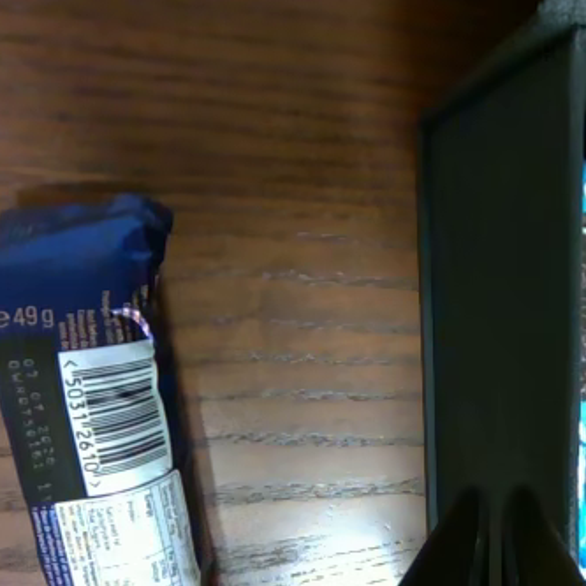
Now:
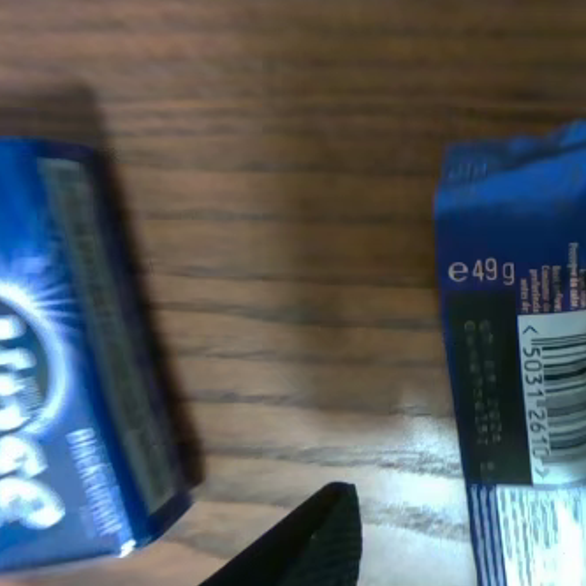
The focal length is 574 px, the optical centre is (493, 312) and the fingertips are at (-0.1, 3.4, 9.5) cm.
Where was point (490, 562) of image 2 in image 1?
[57, 574]
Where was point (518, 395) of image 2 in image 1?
[65, 419]
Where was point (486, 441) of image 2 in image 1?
[41, 464]
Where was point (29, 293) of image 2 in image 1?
out of view
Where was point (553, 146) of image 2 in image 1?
[100, 214]
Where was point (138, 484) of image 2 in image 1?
out of view
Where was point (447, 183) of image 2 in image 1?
out of view
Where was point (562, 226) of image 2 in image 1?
[95, 277]
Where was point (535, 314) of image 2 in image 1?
[74, 350]
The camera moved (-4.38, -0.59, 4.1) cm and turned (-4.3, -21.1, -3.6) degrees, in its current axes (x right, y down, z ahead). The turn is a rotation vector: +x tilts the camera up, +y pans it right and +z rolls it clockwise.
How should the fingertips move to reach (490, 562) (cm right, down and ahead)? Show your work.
Match in image 1: (57, 574)
Lens distortion: small
With the camera's turn undone = (57, 574) rotated by (4.3, 21.1, 3.6) degrees = (323, 467)
Parallax in x = 323 - 490 = -167 px
Pixels from centre = 323 - 493 = -170 px
Depth = (focal length * move right - pixels from centre * move ahead) / parallax = (574 * (-4.38) - (-170) * 4.1) / (-167) = (-2514.12 - (-697)) / (-167) = -1817.12 / (-167) = 10.9 cm
Right of the camera = (x - centre x) * depth / focal length = (490 - 493) * 10.9 / 574 = -0.1 cm
Down from the camera = (y - centre y) * depth / focal length = (562 - 312) * 10.9 / 574 = 4.7 cm
From the fingertips = (right, down, depth) - fingertips = (-0.1, 4.7, 10.9) - (-0.1, 3.4, 9.5) = (0.0, 1.3, 1.4) cm
Between the fingers? maybe
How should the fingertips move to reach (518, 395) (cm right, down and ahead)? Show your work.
Match in image 1: (65, 419)
Lens distortion: small
With the camera's turn undone = (65, 419) rotated by (4.3, 21.1, 3.6) degrees = (331, 344)
Parallax in x = 331 - 518 = -187 px
Pixels from centre = 331 - 493 = -162 px
Depth = (focal length * move right - pixels from centre * move ahead) / parallax = (574 * (-4.38) - (-162) * 4.1) / (-187) = (-2514.12 - (-664.2)) / (-187) = -1849.92 / (-187) = 9.9 cm
Right of the camera = (x - centre x) * depth / focal length = (518 - 493) * 9.9 / 574 = 0.4 cm
Down from the camera = (y - centre y) * depth / focal length = (395 - 312) * 9.9 / 574 = 1.4 cm
From the fingertips = (right, down, depth) - fingertips = (0.4, 1.4, 9.9) - (-0.1, 3.4, 9.5) = (0.5, -2.0, 0.4) cm
Between the fingers? maybe
